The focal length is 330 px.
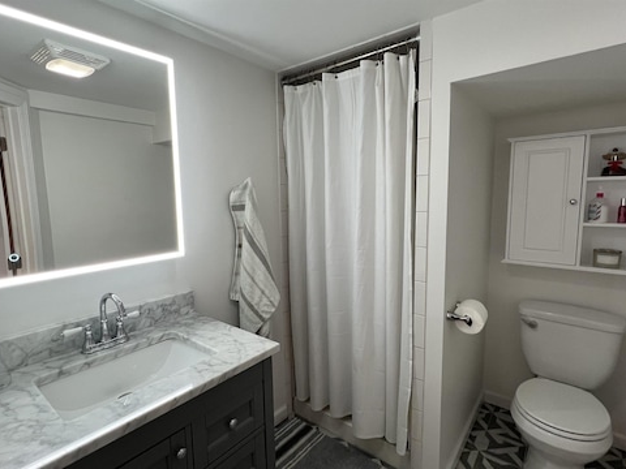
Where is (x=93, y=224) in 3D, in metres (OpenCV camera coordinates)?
(-0.89, -0.04, 1.29)

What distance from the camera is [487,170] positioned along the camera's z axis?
81.2 inches

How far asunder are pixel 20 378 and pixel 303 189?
4.90 ft

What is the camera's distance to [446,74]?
56.3 inches

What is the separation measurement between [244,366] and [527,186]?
184 cm

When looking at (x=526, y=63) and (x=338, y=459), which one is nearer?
(x=526, y=63)

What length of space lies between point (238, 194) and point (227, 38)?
75cm

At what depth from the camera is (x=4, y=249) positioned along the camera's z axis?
1.07 meters

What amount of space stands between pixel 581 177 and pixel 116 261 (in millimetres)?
2326

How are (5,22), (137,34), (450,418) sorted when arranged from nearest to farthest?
(5,22) < (137,34) < (450,418)

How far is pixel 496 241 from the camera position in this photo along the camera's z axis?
7.36ft

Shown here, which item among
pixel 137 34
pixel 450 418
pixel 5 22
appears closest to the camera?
pixel 5 22

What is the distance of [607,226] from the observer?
178 cm

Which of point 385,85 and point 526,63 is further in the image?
point 385,85

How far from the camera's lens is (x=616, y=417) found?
197 centimetres

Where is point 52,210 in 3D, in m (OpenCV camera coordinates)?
(-0.96, -0.09, 1.18)

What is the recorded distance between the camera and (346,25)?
1.48 m

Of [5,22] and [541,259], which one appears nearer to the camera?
[5,22]

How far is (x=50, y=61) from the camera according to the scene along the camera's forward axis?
3.83 feet

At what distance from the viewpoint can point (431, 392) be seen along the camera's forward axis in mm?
1604

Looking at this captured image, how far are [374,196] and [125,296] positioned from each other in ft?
4.11

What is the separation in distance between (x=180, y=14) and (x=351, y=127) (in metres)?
0.92

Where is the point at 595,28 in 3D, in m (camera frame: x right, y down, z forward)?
(0.95, -0.70, 1.15)
